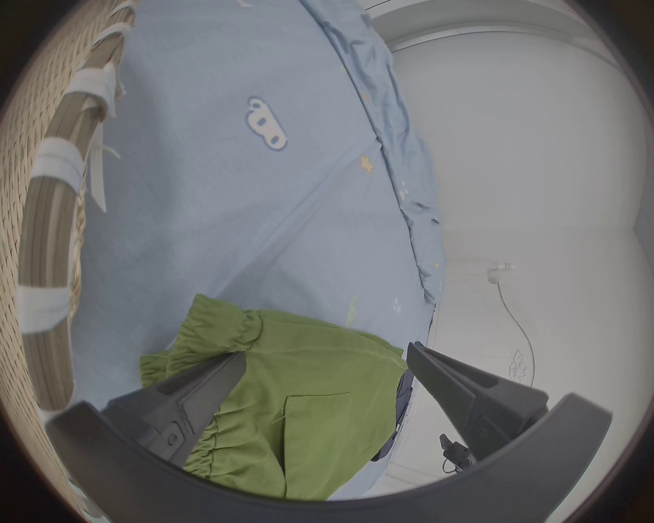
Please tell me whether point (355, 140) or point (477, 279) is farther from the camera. point (477, 279)
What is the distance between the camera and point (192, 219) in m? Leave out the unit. 0.086
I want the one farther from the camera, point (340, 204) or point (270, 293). point (340, 204)
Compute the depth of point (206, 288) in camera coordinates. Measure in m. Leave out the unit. 0.093
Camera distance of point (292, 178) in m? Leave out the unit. 0.146
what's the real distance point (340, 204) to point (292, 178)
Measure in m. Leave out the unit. 0.076
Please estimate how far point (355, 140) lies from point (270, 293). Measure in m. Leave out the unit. 0.258
